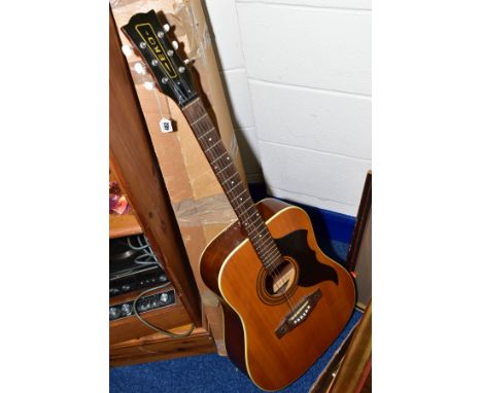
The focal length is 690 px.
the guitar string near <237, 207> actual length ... 2 ft
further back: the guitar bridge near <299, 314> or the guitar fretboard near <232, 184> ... the guitar bridge
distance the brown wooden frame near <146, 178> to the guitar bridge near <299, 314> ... 2 ft
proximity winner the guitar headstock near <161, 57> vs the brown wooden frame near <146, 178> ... the guitar headstock
